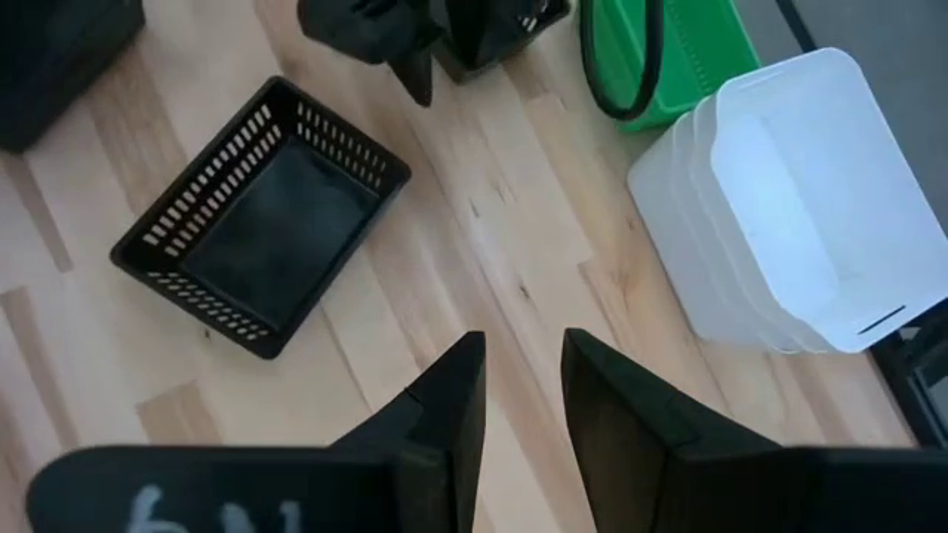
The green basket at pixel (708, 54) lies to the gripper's right.
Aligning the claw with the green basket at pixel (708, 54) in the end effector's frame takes 20 cm right and 9 cm up.
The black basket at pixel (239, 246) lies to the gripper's left.
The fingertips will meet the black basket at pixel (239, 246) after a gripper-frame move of 19 cm left, 5 cm down and 24 cm forward.
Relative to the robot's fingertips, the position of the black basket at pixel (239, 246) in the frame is higher.
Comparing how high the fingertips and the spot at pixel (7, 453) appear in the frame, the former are higher.
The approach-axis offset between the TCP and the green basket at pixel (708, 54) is 38 cm.
